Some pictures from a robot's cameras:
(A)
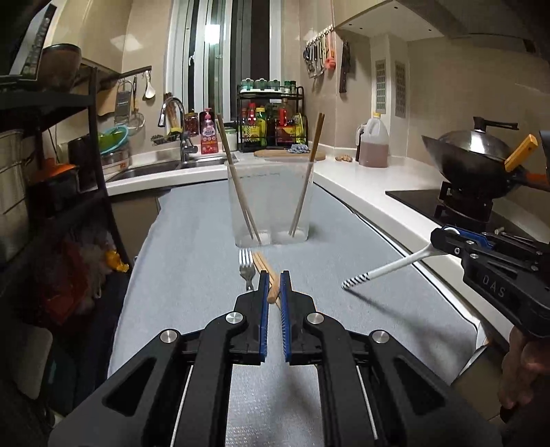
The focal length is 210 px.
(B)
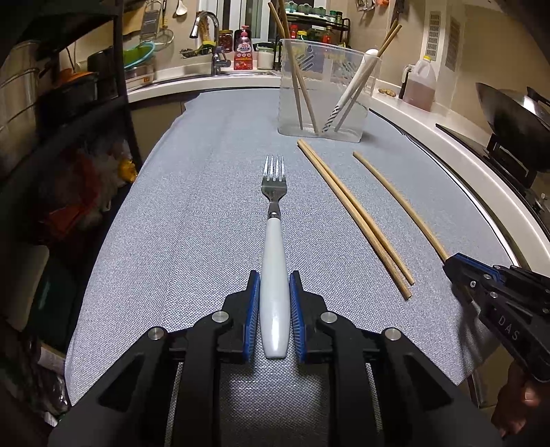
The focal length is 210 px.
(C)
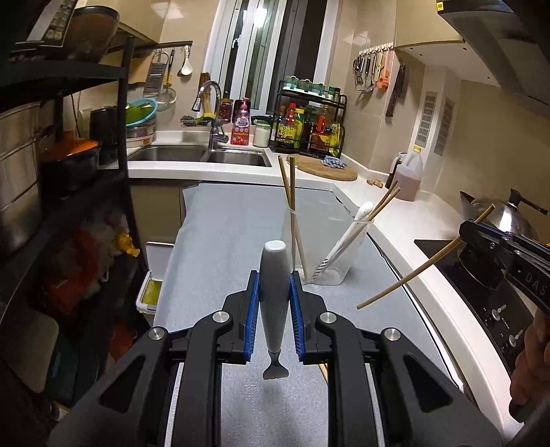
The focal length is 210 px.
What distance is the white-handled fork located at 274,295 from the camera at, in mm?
I'd say 111 mm.
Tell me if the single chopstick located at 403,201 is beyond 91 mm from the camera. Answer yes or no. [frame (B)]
yes
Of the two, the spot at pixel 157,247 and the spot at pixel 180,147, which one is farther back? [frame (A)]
The spot at pixel 180,147 lies farther out.
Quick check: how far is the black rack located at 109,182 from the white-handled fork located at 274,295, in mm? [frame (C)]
That's roughly 738 mm.
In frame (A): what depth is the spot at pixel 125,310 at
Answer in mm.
235 mm or so.
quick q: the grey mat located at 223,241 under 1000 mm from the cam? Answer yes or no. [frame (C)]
yes
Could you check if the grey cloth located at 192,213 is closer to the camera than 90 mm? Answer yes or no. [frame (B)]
no
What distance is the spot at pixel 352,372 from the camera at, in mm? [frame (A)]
I'd estimate 51 mm.
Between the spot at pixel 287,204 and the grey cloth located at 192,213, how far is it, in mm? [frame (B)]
I'd say 85 mm.
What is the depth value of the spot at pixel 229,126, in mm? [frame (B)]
It's about 333 mm away.
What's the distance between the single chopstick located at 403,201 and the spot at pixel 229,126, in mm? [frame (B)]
Close to 294 mm.
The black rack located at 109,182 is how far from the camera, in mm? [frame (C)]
I'd estimate 548 mm.
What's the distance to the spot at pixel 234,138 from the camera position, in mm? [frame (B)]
It's roughly 294 mm from the lens.
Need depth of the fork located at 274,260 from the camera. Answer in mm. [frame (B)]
Maybe 132 mm.
